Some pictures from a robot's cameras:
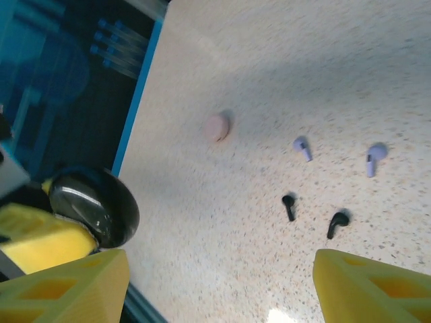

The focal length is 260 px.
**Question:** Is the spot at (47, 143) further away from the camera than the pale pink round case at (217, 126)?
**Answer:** yes

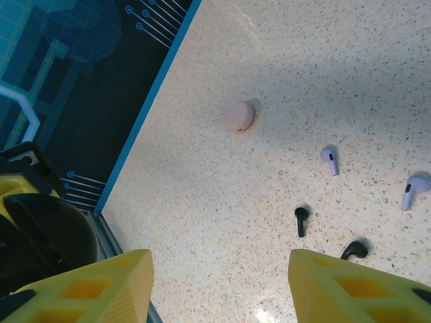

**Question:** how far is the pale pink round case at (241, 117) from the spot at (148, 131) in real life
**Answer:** 32.2 cm

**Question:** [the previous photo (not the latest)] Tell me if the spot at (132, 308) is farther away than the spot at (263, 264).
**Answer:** yes

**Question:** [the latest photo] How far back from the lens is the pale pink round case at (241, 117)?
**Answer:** 39.9 cm

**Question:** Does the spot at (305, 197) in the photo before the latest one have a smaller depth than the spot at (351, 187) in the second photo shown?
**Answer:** no

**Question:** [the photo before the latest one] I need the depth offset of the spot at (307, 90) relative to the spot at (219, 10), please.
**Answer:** -19.4 cm

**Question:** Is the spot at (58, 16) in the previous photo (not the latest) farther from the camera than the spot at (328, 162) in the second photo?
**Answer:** yes

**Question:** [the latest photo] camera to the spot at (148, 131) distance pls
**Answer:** 64.8 cm

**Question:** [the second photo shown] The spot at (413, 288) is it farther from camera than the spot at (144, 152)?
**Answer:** no

